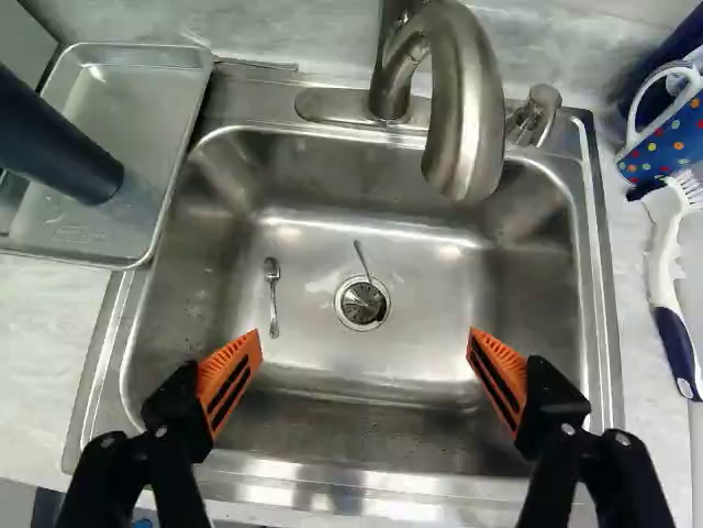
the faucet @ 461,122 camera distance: 149 millimeters
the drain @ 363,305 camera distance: 532 millimeters
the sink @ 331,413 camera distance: 418 millimeters
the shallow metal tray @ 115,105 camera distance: 366 millimeters
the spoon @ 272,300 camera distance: 519 millimeters
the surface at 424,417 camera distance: 429 millimeters
